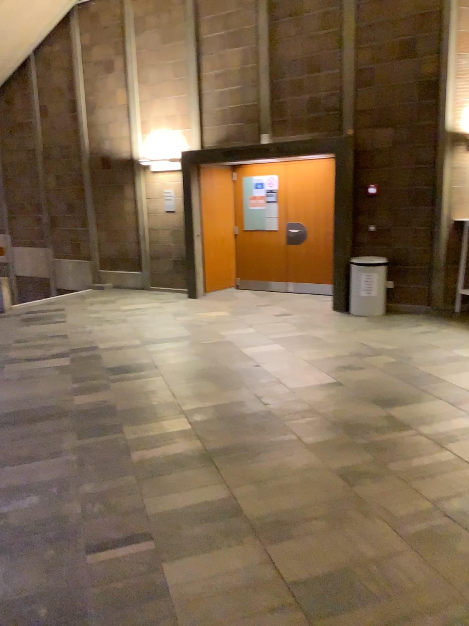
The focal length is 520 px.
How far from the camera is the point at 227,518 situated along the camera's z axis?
250 centimetres

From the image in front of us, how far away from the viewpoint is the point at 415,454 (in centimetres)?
305

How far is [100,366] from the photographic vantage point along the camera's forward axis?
15.8 feet

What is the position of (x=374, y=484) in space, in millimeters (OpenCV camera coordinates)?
(745, 945, 2758)

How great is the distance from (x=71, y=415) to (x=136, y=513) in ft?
4.61

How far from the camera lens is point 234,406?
386 cm

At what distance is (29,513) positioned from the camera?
260 cm

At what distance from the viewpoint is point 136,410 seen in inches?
150

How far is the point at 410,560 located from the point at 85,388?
114 inches

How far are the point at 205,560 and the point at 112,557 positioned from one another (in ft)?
1.33

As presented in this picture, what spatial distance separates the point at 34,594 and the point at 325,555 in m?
1.20

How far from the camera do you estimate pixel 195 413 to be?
3744 mm

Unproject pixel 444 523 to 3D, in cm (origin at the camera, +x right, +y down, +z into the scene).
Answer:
(99, 102, 243)

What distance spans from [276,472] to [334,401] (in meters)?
1.13

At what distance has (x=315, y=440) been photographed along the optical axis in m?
3.28

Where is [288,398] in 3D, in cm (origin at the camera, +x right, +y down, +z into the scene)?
(42, 71, 397)

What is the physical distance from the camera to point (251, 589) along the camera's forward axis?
2053 mm
